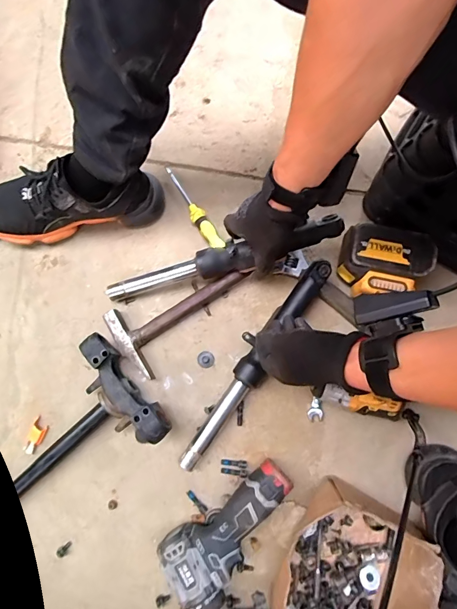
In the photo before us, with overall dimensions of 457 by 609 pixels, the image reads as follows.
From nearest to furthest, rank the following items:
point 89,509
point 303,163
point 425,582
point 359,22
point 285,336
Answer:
point 359,22 < point 303,163 < point 285,336 < point 425,582 < point 89,509

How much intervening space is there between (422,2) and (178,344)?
1.550 ft

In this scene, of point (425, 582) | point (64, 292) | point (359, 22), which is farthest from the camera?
point (64, 292)

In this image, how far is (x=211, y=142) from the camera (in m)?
0.643

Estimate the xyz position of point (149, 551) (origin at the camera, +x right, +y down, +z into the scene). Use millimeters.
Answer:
(-111, 350, 526)

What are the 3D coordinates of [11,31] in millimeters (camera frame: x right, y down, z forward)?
(-406, -511, 696)

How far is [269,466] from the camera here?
50.8cm

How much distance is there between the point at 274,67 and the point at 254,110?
0.091 metres

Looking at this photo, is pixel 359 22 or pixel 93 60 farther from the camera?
pixel 93 60

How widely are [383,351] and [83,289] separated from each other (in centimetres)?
46.3

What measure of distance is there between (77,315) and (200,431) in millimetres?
264

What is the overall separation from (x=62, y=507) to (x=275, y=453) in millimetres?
322

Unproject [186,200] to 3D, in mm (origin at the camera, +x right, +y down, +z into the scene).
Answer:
(-71, -175, 625)

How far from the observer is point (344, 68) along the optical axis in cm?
26.3

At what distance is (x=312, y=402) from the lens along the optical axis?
0.557 m

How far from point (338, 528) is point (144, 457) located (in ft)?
0.964

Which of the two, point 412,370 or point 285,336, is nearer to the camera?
point 412,370

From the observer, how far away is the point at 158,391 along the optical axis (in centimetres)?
56.5

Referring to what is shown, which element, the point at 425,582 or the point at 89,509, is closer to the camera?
the point at 425,582

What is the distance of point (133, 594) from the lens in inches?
20.63

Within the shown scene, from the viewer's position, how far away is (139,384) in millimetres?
572

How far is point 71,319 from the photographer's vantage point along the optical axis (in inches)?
23.14

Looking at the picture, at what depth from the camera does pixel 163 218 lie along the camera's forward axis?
0.619 m
